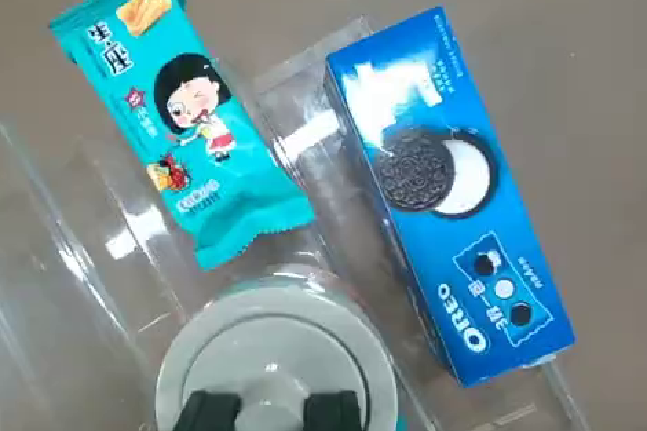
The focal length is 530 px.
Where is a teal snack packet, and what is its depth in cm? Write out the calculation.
Position in the image: (130, 37)
Edges: (135, 150), (229, 90)
Span in the image = √((229 - 135)² + (150 - 90)²) = 112 px
True span ≈ 4.5 cm
Depth = focal length × true span / span in the image = 530 × 4.5 / 112 = 21.3 cm
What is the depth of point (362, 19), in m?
0.330
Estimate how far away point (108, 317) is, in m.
0.342
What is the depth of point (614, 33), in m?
0.331
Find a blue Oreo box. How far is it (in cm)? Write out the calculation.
Position in the image: (485, 293)
Edges: (379, 31), (514, 367)
Span in the image = √((514 - 379)² + (367 - 31)²) = 362 px
True span ≈ 17.4 cm
Depth = focal length × true span / span in the image = 530 × 17.4 / 362 = 25.5 cm
